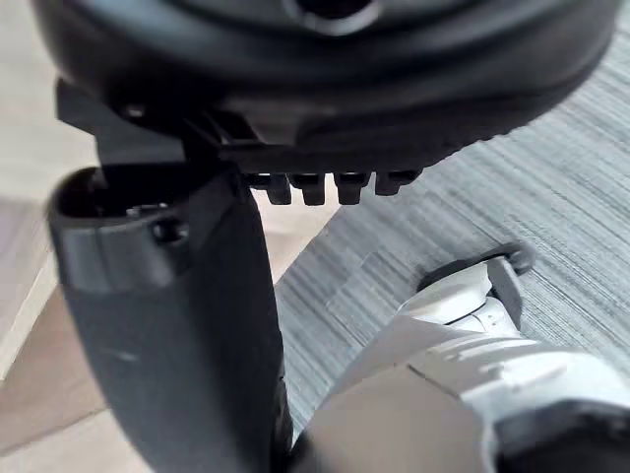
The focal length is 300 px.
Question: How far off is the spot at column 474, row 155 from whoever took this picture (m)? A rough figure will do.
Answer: Roughly 0.57 m from the viewpoint.

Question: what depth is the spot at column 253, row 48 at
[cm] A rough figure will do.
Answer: Depth: 4 cm.

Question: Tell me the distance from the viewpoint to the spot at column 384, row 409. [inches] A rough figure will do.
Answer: It's 3 in away.

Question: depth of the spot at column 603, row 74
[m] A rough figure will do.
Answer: I'd estimate 0.51 m.

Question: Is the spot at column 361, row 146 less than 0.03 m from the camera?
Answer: no

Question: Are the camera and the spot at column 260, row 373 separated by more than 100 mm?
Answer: no

